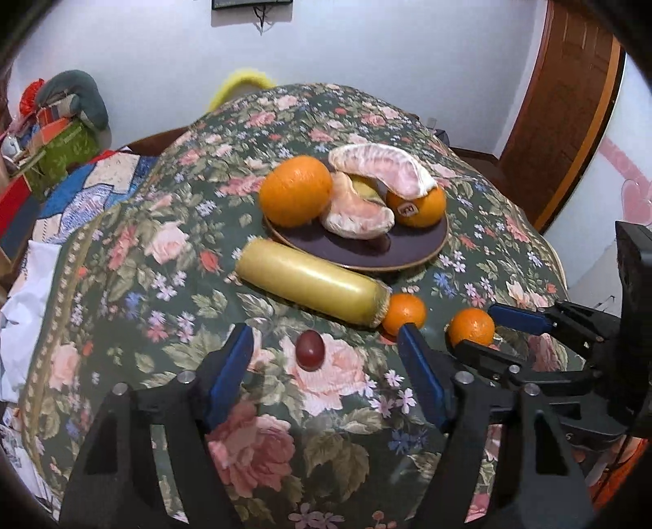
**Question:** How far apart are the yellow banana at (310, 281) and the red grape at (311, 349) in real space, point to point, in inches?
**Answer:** Around 1.8 in

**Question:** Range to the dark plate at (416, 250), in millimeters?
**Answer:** Around 221 mm

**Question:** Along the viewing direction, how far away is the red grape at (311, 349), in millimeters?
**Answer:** Around 148 mm

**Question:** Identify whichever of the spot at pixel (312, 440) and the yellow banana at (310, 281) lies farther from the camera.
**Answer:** The yellow banana at (310, 281)

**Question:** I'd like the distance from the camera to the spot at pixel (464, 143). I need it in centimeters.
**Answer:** Around 172.1 cm

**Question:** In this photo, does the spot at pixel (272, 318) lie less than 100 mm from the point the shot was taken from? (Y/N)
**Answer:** N

